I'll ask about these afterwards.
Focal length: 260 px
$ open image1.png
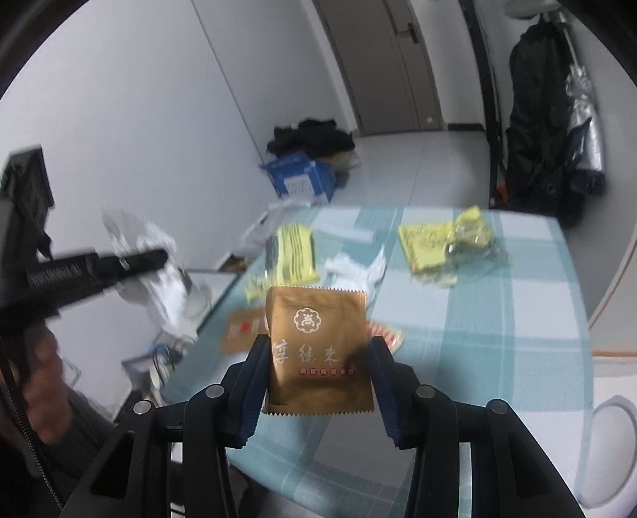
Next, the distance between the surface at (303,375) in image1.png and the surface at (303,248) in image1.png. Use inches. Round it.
About 9 in
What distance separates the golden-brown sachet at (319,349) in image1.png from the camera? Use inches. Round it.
About 4 in
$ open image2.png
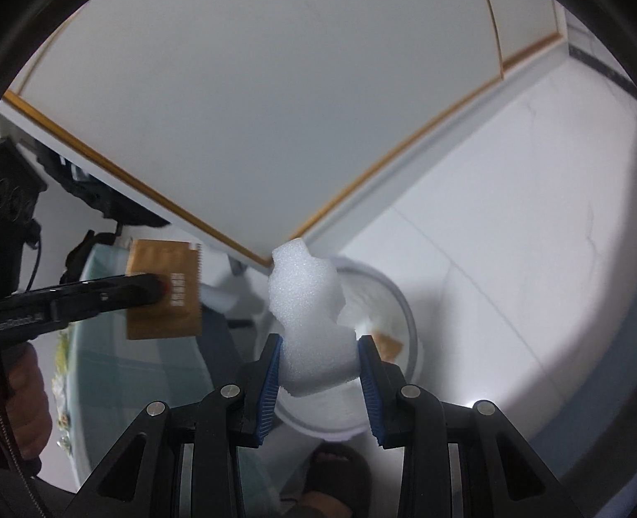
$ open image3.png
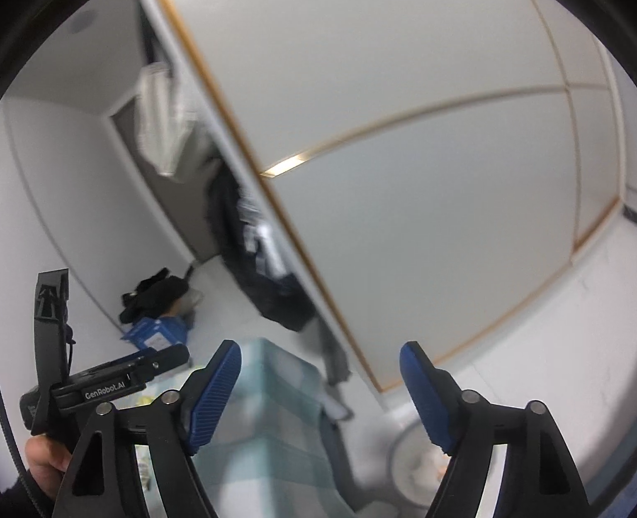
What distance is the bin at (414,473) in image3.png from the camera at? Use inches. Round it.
About 15 in
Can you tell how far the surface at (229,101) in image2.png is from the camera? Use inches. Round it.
About 10 in
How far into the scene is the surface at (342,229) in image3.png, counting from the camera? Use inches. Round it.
About 13 in
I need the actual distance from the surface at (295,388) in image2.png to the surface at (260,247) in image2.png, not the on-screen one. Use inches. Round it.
About 15 in
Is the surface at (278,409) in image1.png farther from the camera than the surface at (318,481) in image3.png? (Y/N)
N
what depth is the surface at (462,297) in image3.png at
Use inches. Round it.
About 18 in
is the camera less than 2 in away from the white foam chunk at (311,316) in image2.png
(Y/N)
N
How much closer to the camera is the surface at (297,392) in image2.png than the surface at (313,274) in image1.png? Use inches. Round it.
8 in
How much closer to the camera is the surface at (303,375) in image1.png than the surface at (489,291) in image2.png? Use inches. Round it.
12 in
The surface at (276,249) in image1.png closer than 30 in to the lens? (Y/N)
Y
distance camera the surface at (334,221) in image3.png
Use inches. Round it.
About 13 in
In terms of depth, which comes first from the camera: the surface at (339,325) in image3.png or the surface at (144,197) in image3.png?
The surface at (339,325) in image3.png
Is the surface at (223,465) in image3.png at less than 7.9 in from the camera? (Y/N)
N
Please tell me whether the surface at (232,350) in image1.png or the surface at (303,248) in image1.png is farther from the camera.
The surface at (303,248) in image1.png
